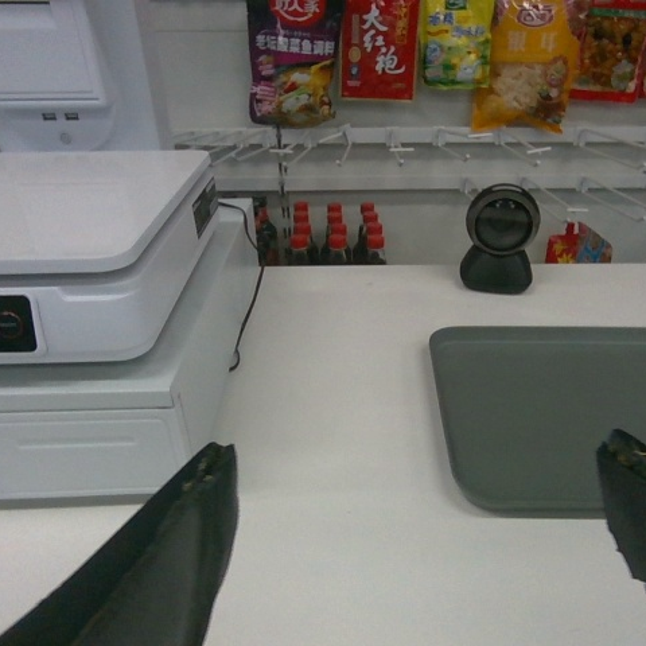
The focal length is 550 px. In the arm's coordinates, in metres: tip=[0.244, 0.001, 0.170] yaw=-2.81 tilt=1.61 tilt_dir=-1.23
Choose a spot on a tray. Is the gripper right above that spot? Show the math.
Tray: at (516, 431)
Where the gripper would land: below the picture
Gap right in the picture ~ 0.123 m
Gap up in the picture ~ 0.294 m
Picture right, in the arm's axes = (cos(yaw), sin(yaw)) = (cos(-2.81), sin(-2.81)) = (-0.946, -0.326)
Picture up, in the arm's axes = (-sin(yaw), cos(yaw)) = (0.326, -0.946)
Move = gap right * picture right + gap up * picture up = 0.123 * (-0.946, -0.326) + 0.294 * (0.326, -0.946) = (-0.021, -0.318) m
Goal = tip + move = (0.244, 0.001) + (-0.021, -0.318) = (0.223, -0.317) m
Length of the move = sqrt((-0.021)**2 + (-0.318)**2) = 0.319 m
Lined up (within 0.02 m)? 0.319 >= 0.02, so no
